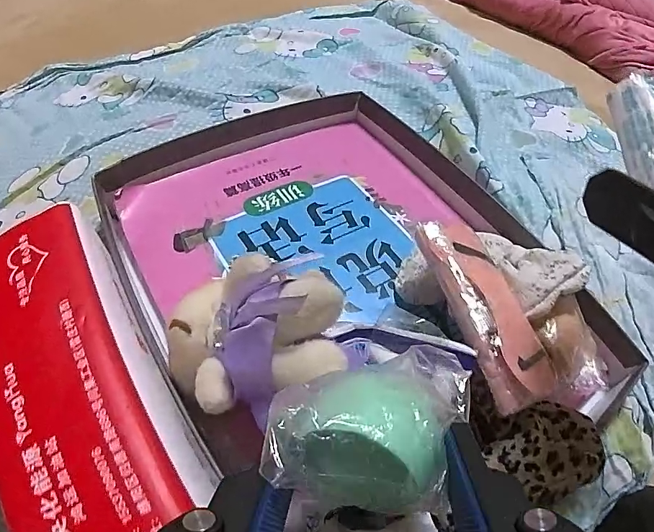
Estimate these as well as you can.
Tell me the distance between the camera and the pink book at (240, 222). A rough figure will do.
approx. 285mm

Tell me the distance between the camera and the Hello Kitty sheet at (305, 56). A rough figure will do.
approx. 463mm

Tell me the distance between the camera and the dark shallow box at (261, 128). A rough figure will do.
approx. 329mm

Tell me the distance between the camera and the pink packet at (485, 316). A rough figure will do.
approx. 183mm

Tell me the distance between the camera and the red tissue box at (52, 373). A rough figure will do.
approx. 131mm

Tell me the distance between the camera and the plush bear at (254, 337). A rough figure will do.
approx. 154mm

